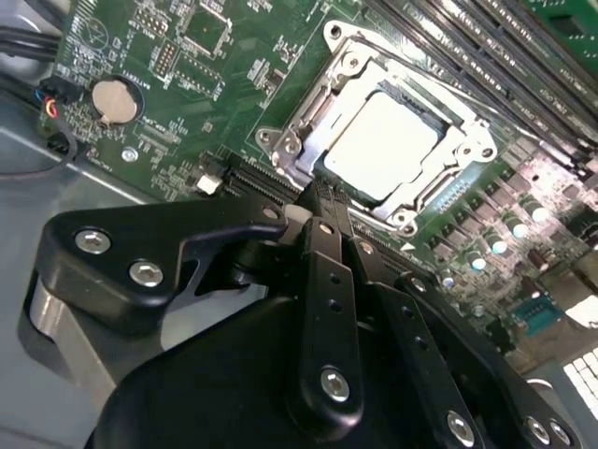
the spot at pixel [75, 240] to the coin battery at pixel [115, 99] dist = 0.121 m
range to the spot at pixel [75, 240] = 0.069 m
viewer distance to the coin battery at pixel [115, 99] = 0.166 m
range to the spot at pixel [142, 123] = 0.178 m
straight-line distance the silvery cpu cover at pixel [460, 154] to the spot at pixel [30, 24] = 0.209 m
